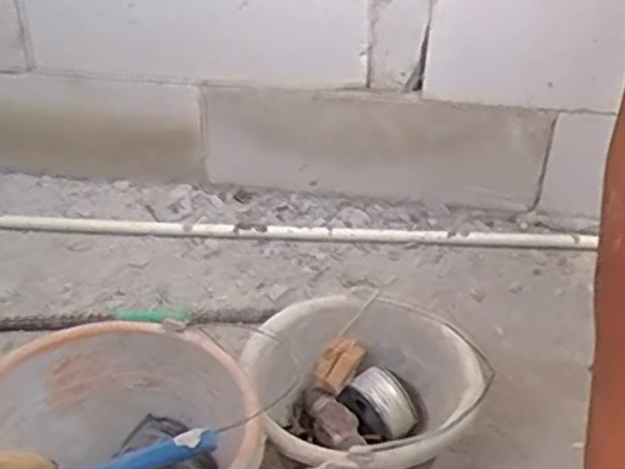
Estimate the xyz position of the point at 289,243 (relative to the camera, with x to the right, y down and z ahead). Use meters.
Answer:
(-0.038, 0.014, 1.369)

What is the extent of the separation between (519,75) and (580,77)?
0.314 feet

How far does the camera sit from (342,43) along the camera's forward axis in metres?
1.320

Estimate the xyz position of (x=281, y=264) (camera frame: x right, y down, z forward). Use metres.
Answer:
(-0.051, 0.048, 1.317)

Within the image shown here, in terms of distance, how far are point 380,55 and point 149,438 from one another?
77.9cm

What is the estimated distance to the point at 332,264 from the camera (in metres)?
1.317

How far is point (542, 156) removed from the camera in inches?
54.27

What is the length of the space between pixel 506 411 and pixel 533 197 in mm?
496

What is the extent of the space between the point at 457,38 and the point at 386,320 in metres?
0.556

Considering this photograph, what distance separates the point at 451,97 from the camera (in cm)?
136.4

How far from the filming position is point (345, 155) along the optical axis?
4.735 feet

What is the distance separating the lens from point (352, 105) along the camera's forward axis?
139.0 centimetres

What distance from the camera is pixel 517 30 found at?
1.290m

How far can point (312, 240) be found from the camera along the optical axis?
1372 millimetres

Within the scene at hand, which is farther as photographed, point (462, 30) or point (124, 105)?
point (124, 105)

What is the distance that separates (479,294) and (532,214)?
256 millimetres

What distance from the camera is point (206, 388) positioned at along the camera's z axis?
0.845 m

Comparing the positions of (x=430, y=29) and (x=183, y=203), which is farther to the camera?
(x=183, y=203)

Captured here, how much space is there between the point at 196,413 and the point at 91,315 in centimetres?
38.2

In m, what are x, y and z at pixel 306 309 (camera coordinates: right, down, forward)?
(-0.007, 0.089, 0.957)
